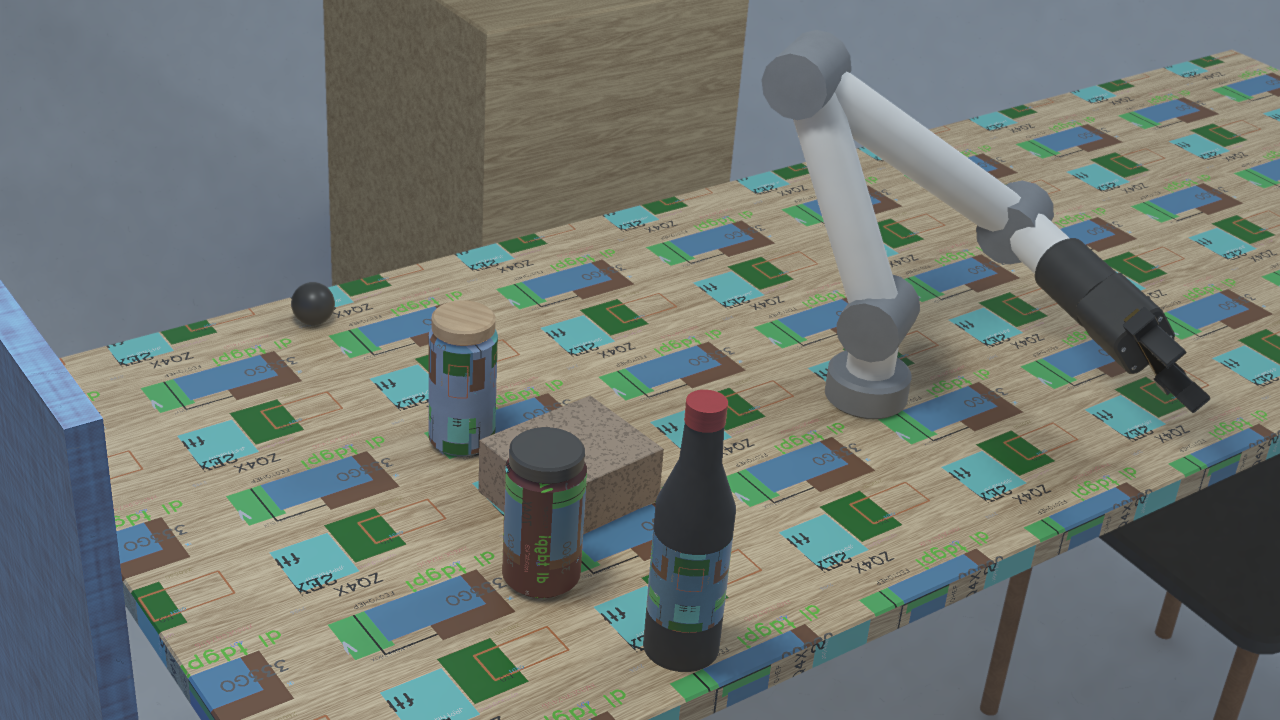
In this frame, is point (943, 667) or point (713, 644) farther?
point (943, 667)

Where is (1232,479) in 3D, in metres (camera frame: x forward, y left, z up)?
(2.438, -0.831, -0.168)

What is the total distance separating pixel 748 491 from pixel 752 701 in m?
1.190

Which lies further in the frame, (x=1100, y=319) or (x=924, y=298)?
(x=924, y=298)

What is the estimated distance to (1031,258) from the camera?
1.657 metres

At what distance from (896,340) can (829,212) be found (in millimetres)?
134

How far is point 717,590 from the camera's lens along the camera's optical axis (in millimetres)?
1305

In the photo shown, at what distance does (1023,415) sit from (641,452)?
0.416 m

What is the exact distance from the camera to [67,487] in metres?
0.892

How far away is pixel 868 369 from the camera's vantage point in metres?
1.637

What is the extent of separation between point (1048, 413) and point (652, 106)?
4.243 ft

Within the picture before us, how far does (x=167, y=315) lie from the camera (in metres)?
3.481

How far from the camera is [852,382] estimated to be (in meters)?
1.639

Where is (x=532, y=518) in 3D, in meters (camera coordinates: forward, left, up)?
(1.350, 0.083, -0.123)

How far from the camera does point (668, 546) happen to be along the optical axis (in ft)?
4.202

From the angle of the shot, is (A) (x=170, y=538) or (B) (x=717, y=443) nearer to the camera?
(B) (x=717, y=443)

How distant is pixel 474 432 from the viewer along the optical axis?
1538mm
